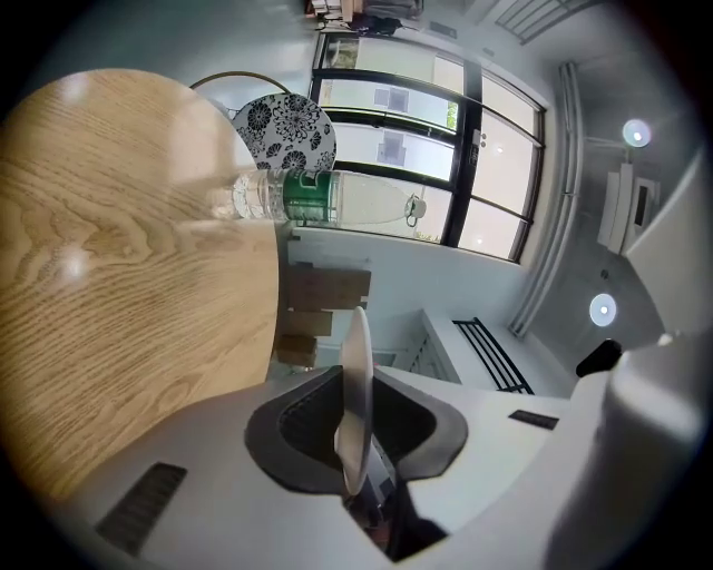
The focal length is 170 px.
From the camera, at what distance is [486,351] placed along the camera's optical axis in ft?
7.10

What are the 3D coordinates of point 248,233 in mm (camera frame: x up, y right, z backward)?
(100, -202, -289)

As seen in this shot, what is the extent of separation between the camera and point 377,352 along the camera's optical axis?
3260 mm

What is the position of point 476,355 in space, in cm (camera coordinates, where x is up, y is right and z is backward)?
(-107.1, 184.5, -209.3)

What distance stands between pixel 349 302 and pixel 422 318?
1317 mm

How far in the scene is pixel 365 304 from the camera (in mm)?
2530

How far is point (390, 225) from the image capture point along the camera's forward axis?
2.52 meters

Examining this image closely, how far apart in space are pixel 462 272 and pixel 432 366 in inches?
65.30

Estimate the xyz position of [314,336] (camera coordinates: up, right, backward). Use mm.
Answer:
(-1003, -744, -3110)

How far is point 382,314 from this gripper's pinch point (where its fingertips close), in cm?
282.2

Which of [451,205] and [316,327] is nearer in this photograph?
[451,205]

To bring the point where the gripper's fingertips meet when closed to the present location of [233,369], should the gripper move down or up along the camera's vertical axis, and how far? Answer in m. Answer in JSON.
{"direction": "down", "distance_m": 0.100}

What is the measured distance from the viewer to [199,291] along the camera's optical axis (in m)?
0.18

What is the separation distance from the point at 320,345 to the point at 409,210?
134.84 inches

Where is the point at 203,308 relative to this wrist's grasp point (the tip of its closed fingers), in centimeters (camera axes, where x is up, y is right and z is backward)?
(2.0, -21.4, -7.5)

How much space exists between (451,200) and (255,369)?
120.84 inches

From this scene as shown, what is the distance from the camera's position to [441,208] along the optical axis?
93.96 inches

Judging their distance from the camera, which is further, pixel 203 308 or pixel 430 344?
pixel 430 344

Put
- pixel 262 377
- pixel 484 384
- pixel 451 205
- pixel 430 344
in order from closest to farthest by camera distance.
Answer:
pixel 262 377 < pixel 484 384 < pixel 451 205 < pixel 430 344

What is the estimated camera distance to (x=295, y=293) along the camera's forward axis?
2.43 metres

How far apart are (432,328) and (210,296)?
2.67 metres

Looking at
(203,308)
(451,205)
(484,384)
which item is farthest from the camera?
(451,205)

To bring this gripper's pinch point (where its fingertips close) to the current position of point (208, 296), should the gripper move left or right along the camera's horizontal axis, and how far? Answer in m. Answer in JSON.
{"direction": "left", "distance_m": 0.213}

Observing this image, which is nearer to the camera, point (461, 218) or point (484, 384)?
point (484, 384)

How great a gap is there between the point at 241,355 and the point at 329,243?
220.9 cm

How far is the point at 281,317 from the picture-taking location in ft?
8.23

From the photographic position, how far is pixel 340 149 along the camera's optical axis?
6.755 feet
